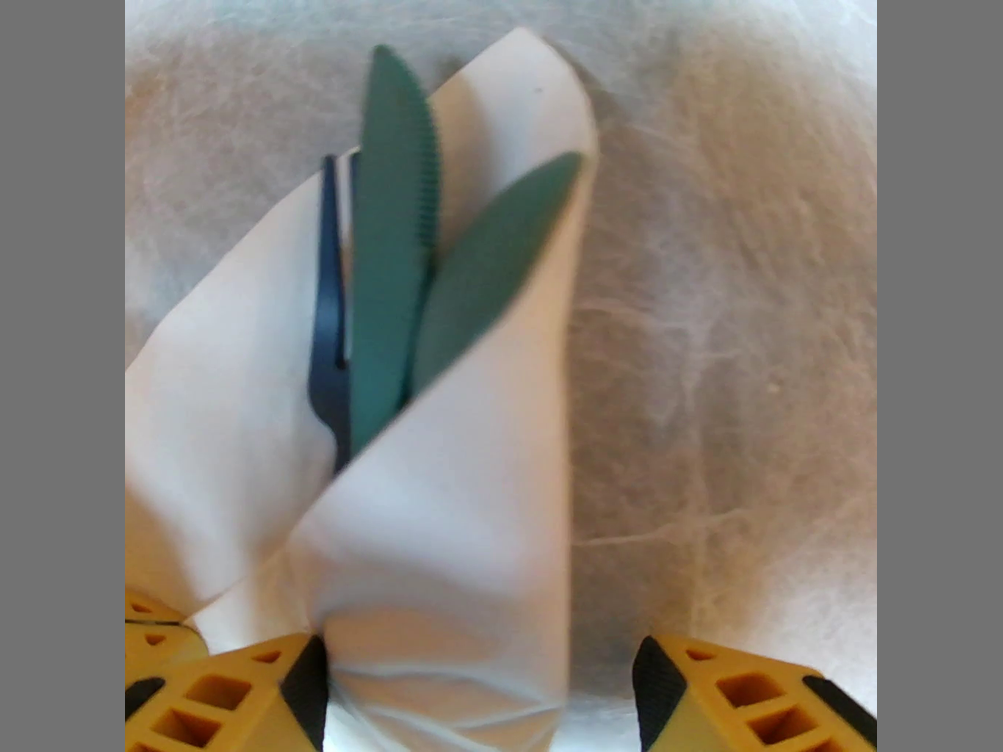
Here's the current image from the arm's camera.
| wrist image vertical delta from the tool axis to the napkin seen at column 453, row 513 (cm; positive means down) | -3.8 |
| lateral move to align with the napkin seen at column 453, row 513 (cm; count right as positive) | -0.5 |
